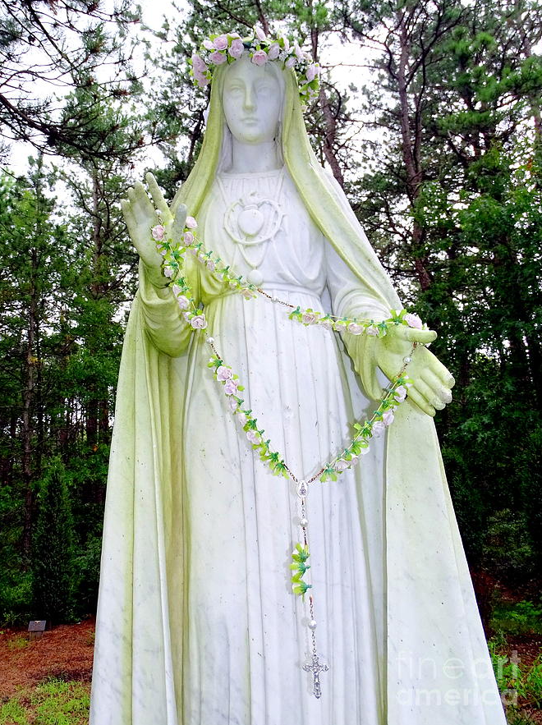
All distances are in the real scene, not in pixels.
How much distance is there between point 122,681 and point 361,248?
2.13 metres

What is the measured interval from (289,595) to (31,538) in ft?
40.7

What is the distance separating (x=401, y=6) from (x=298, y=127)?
11.1 meters

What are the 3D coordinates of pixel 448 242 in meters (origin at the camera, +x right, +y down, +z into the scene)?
(3.06, -2.06, 10.51)

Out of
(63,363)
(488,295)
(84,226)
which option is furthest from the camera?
(84,226)

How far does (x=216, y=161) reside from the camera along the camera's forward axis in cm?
316

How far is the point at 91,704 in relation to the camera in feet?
7.78

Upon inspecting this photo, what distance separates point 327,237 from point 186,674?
6.63 ft

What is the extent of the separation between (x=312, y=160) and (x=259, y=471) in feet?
5.40

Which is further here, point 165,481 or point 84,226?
point 84,226

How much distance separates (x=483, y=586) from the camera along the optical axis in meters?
9.08

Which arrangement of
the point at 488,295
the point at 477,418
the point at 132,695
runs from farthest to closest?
the point at 488,295 → the point at 477,418 → the point at 132,695

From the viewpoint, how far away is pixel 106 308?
1362 centimetres

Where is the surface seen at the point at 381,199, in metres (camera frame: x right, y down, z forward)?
(2.64, -3.91, 14.61)

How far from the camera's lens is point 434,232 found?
42.6 ft

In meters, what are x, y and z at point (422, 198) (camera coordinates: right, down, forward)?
(2.72, -2.95, 10.96)

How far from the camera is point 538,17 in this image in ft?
43.6

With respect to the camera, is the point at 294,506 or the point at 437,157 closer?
the point at 294,506

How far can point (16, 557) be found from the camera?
1291cm

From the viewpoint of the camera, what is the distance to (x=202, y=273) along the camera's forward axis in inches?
114

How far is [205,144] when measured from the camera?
3.14m

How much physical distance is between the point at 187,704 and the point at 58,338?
12.9 metres

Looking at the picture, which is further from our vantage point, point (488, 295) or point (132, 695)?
point (488, 295)
